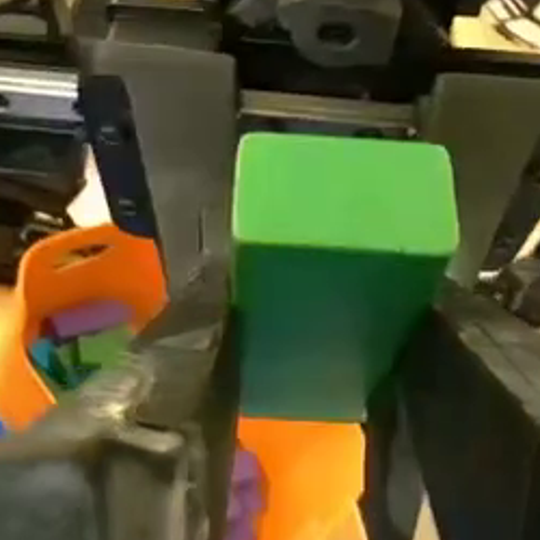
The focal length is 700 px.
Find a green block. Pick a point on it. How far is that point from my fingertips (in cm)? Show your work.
Where the fingertips would meet: at (327, 298), depth ≈ 11.0 cm
Green block: at (346, 221), depth ≈ 8.4 cm
Forward = object depth - fingertip depth = 8.4 - 11.0 = -2.6 cm
Right of the fingertips ≈ 0.0 cm
Down from the fingertips ≈ -1.4 cm
Total distance = sqrt(forward^2 + right^2 + down^2) = sqrt((-2.6)^2 + 0.0^2 + (-1.4)^2) = 3.0 cm
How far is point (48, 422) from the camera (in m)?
0.06
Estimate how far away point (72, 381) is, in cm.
55.9
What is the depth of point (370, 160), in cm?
8.9
